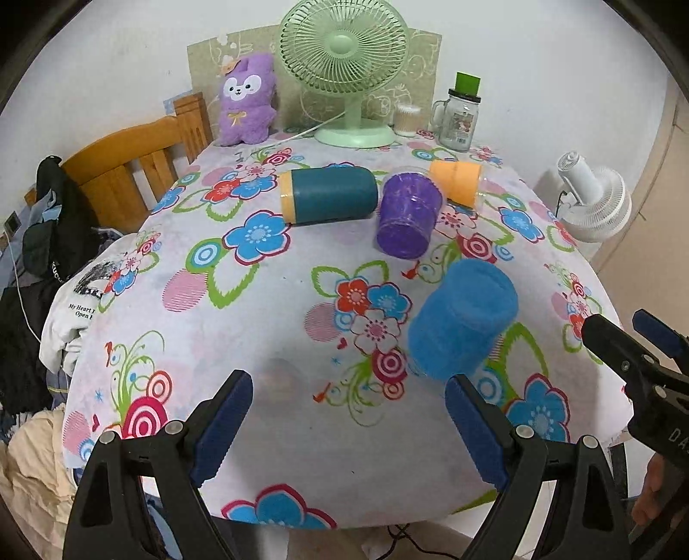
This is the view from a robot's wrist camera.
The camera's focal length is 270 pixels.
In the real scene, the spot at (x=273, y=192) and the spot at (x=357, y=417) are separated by 315 mm, point to point.
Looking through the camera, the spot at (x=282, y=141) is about 476 mm away.
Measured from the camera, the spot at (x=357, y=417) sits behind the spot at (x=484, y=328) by 41 mm.
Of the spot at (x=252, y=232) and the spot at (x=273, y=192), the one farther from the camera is the spot at (x=273, y=192).
